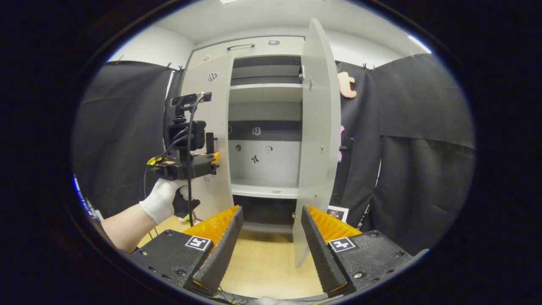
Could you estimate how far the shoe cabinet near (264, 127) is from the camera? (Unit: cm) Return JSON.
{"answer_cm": 76.5}
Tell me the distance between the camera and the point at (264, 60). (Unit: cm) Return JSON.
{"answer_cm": 42.2}
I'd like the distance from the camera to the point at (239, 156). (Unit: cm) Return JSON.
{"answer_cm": 82.3}
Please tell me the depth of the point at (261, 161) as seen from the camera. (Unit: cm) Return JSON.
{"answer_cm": 81.3}
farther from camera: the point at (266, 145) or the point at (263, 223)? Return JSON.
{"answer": "point at (266, 145)"}
